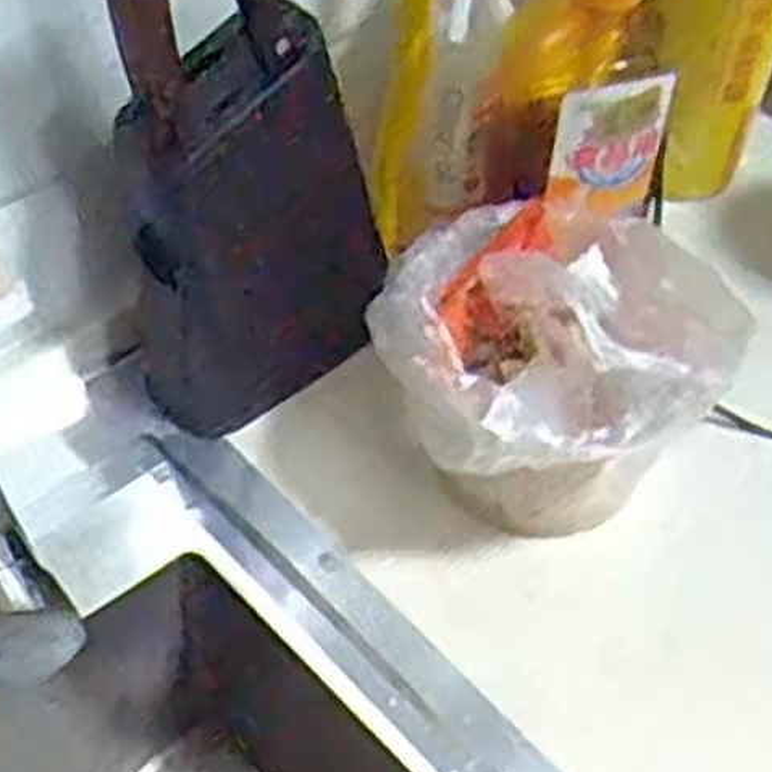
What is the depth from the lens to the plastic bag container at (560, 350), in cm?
68.0
